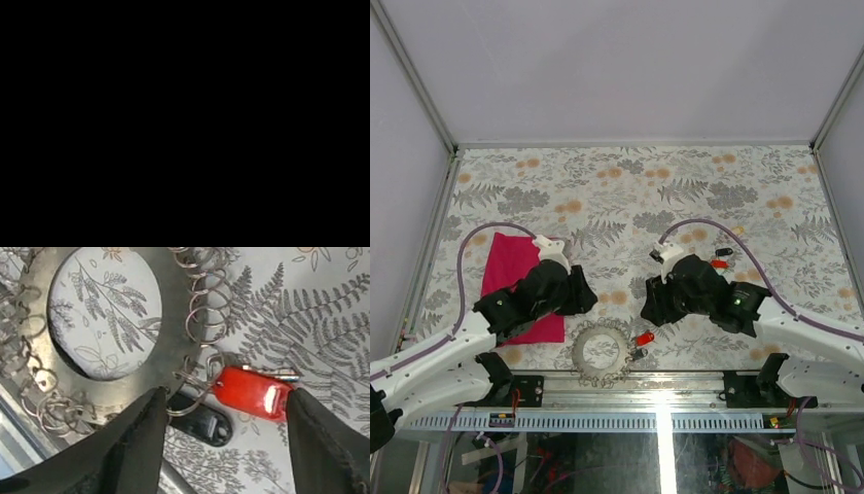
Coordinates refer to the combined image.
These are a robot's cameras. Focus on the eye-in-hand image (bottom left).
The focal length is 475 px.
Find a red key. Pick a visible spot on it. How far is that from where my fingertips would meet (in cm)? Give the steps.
Where the fingertips would meet: at (226, 397), depth ≈ 14.9 cm
Red key: at (256, 391), depth ≈ 25.6 cm
Ahead = object depth − fingertip depth = 25.6 − 14.9 = 10.7 cm
Right of the fingertips ≈ 1.5 cm
Down from the fingertips ≈ 1.0 cm
Total distance = √(ahead² + right² + down²) = √(10.7² + 1.5² + 1.0²) = 10.9 cm
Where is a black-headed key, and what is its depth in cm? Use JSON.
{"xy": [202, 425], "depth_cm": 27.1}
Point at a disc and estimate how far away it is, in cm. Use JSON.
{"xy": [178, 321], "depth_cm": 27.2}
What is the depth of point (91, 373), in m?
0.30
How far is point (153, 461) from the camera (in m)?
0.13
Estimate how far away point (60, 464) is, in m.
0.09
